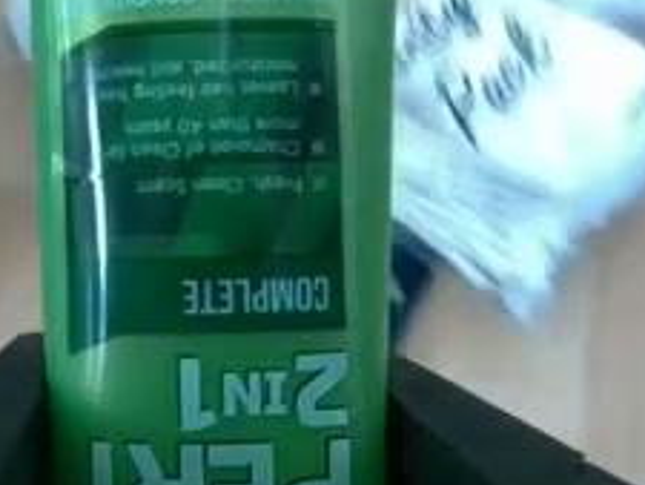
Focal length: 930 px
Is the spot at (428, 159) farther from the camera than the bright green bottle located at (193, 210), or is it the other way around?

The spot at (428, 159)

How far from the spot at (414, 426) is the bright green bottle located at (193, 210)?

0.028 m

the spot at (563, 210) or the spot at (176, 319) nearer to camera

The spot at (176, 319)

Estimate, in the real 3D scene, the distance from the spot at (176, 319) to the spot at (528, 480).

0.031 m

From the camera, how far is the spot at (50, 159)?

0.085 m

